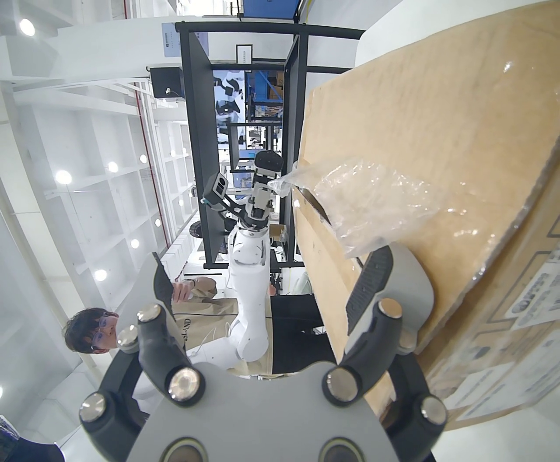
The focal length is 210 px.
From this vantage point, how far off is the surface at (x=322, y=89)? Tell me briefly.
It's about 0.22 m away.
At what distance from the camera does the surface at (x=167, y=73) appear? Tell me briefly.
The depth is 3.18 m.
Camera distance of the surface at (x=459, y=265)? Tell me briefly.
The camera is 0.07 m from the surface at (x=459, y=265).
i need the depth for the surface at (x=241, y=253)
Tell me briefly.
It's 0.53 m away.
